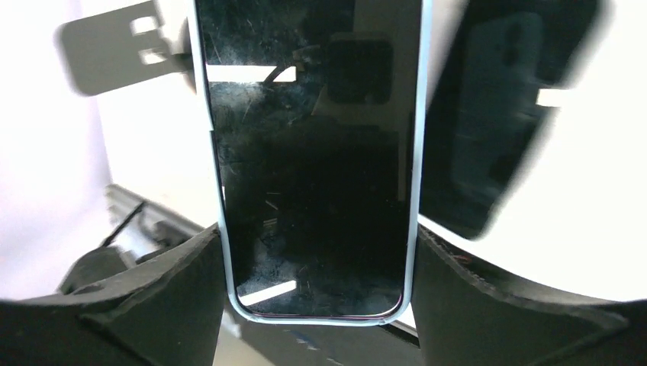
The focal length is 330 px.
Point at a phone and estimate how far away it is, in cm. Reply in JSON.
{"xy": [310, 65], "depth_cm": 10.3}
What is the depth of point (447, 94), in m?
0.213
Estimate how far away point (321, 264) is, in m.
0.122
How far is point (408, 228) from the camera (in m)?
0.118
